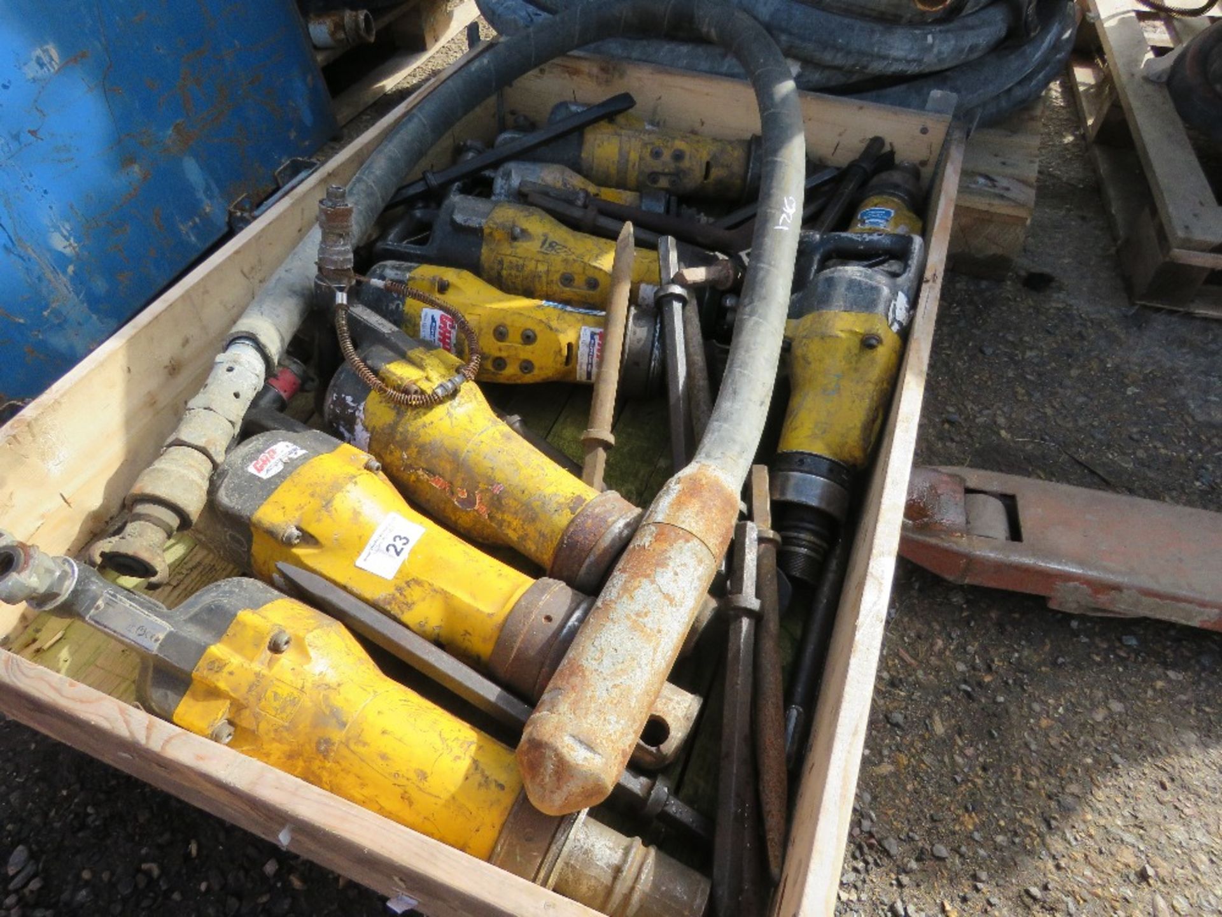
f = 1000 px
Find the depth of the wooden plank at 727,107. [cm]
About 168.6 centimetres.

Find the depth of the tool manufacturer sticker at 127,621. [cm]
About 88.9 centimetres.

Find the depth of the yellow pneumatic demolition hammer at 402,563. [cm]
About 100.9 centimetres.

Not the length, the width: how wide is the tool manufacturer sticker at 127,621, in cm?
About 3.4 centimetres.

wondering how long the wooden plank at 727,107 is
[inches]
About 29.2 inches.

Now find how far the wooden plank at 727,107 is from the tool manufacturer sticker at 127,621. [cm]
About 125.3 centimetres.

